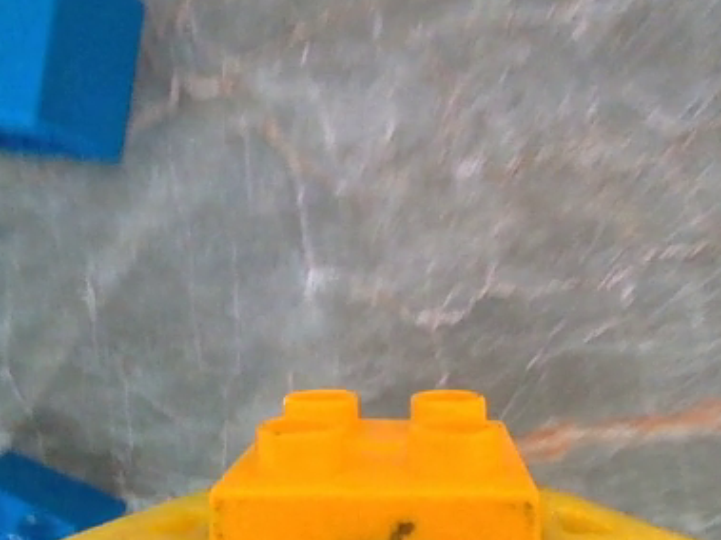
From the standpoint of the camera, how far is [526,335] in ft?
0.485

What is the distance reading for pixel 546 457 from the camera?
0.477 ft

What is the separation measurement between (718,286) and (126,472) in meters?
0.128

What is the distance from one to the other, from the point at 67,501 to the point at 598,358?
11.0 centimetres

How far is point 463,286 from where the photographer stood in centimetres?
15.1

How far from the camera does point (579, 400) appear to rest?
14.5cm

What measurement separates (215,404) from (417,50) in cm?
8.6

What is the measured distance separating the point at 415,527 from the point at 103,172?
12.7cm

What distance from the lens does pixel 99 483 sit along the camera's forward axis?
0.536 feet

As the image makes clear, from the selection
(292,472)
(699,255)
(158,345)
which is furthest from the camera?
(158,345)

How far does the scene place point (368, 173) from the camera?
156mm

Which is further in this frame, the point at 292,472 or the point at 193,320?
the point at 193,320

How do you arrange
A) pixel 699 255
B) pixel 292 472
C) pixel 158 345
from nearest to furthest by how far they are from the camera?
1. pixel 292 472
2. pixel 699 255
3. pixel 158 345

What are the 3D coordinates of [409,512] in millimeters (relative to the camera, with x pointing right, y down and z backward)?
(4, 22, -67)

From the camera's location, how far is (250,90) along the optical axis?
0.163m

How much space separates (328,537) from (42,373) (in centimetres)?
12.1

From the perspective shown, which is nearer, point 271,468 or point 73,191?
point 271,468

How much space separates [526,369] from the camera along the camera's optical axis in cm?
14.7

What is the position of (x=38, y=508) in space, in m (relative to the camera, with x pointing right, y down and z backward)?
(-0.062, 0.046, -0.146)

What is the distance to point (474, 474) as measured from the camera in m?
0.073

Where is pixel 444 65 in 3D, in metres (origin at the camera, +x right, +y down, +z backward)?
(0.018, -0.043, -0.155)

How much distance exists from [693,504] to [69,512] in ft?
0.396

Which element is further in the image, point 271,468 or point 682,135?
point 682,135
